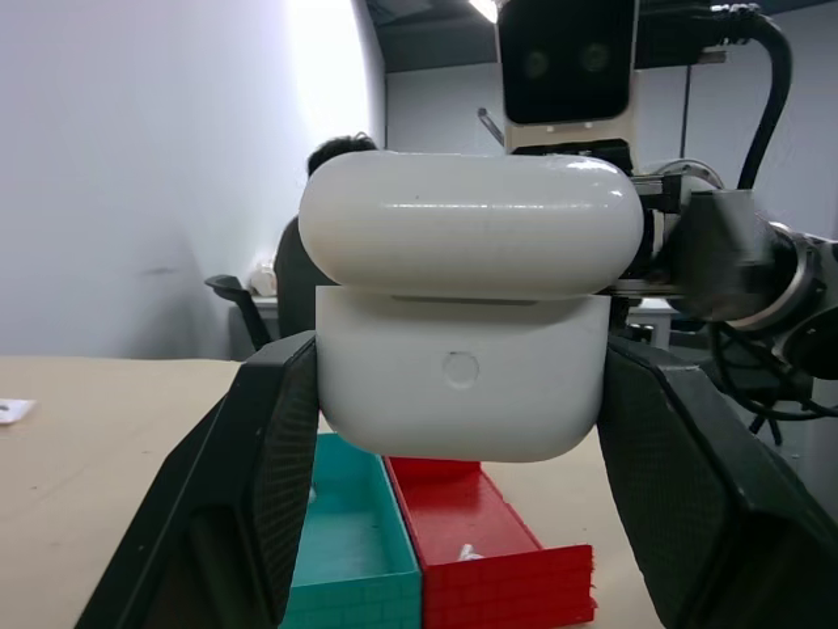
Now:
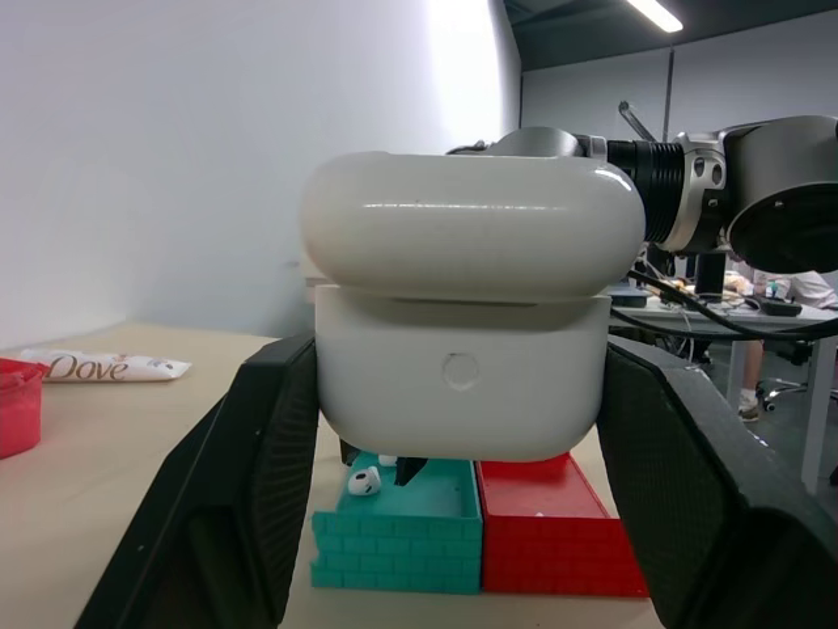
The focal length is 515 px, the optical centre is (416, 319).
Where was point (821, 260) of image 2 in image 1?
moved
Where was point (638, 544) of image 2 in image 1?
on the gripper
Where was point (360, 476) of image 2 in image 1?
hidden
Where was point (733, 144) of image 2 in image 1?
moved
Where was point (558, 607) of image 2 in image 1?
out of view
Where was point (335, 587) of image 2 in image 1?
out of view
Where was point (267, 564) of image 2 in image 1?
on the gripper
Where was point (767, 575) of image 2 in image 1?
on the gripper
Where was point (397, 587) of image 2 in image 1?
out of view
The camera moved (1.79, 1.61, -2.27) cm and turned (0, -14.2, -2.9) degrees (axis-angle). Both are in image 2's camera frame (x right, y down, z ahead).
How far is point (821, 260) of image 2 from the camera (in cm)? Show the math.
Match in image 1: it moved, so can't triangulate
Depth ≈ 26.2 cm
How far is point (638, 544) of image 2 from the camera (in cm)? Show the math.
Match in image 1: it moves with the camera, so can't triangulate
Depth ≈ 7.6 cm
